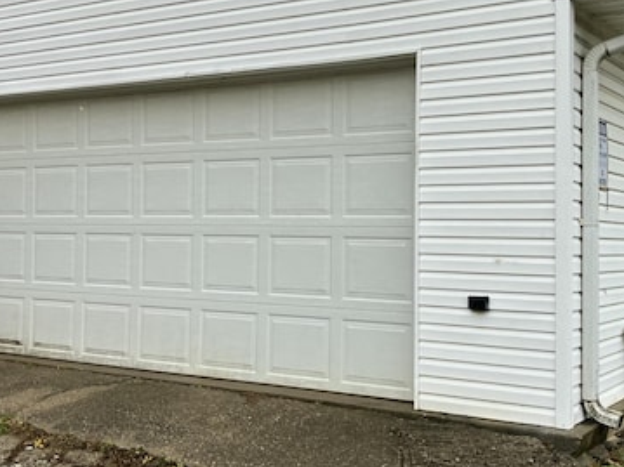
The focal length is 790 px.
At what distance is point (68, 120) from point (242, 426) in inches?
127

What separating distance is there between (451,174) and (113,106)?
9.93 feet

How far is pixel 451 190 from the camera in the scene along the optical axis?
463cm

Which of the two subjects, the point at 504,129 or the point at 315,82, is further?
the point at 315,82

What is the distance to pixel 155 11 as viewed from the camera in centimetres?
591

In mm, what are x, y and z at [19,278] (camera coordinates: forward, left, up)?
(6864, 2480, -383)

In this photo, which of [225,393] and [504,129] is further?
[225,393]

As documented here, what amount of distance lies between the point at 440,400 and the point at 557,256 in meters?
1.10

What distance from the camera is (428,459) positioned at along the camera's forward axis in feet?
13.5

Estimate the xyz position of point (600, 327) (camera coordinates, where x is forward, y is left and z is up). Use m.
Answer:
(4.58, -1.71, -0.56)

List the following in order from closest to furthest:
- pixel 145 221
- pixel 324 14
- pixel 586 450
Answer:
pixel 586 450
pixel 324 14
pixel 145 221

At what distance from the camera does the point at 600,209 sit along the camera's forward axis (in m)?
4.69

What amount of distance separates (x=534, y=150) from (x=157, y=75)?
9.53ft

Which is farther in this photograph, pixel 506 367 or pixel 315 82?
pixel 315 82

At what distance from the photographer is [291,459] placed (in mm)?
4239

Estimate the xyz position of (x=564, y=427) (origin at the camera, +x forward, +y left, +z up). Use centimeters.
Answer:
(427, -139, -107)

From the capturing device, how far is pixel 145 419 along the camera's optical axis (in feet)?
16.2

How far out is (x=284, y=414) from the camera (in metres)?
4.87

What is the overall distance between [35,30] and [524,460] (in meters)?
5.09

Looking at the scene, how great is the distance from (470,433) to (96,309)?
11.0 ft

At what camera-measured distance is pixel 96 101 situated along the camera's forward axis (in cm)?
645

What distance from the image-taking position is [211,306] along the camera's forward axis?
584cm

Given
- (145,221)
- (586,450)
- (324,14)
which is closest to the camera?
(586,450)
